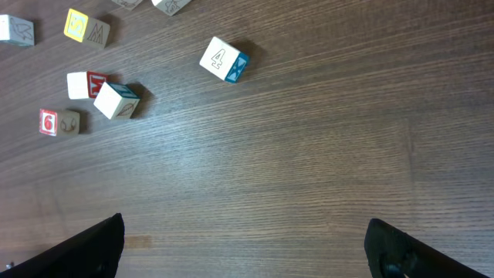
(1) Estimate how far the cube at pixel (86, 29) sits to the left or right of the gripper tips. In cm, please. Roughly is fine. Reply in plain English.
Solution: 18 centimetres left, more or less.
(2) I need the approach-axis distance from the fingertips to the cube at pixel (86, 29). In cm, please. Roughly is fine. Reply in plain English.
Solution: I'd say 23 centimetres.
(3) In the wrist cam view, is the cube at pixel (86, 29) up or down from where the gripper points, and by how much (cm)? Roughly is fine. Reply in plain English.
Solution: Looks like 7 centimetres up.
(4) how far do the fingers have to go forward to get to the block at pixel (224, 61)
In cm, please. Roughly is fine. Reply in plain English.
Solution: 17 centimetres.
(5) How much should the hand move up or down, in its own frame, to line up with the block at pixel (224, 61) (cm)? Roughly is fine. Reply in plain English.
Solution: Go 4 centimetres up.
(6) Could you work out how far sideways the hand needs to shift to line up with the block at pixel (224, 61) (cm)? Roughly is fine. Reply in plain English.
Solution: Looks like 2 centimetres left.
